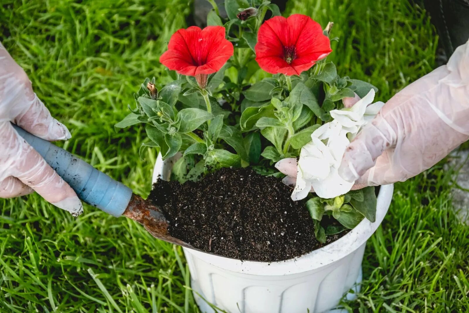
What's the end-to-end length of the white petunia flower located at <331, 150> (cm)? A rough figure will do. 13 cm
Give your best guess for how wide the red petunia flower located at <290, 45> is. (in cm) A rough figure will do. 7 cm
What's the span of the pot rim along its longest direction (cm)? A rough figure will do. 22 cm
From this vantage point, how far off is the garden trowel (cm)? A rough figure will do. 68 cm
